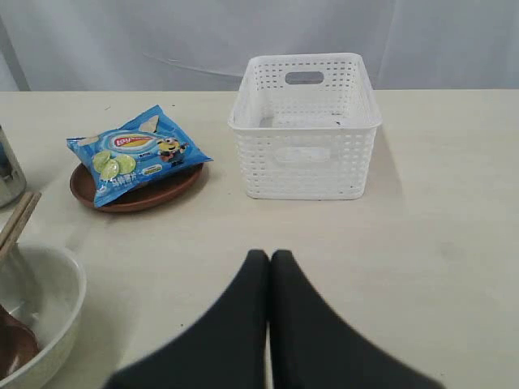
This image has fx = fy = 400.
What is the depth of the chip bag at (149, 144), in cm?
43.5
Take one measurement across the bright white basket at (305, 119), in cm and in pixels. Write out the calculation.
True span ≈ 13.6 cm
Edges: (230, 126), (377, 126)
Apparent span = 377 - 230 = 147 px
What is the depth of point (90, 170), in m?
0.448
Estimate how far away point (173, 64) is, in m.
1.065
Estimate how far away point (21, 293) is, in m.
0.328
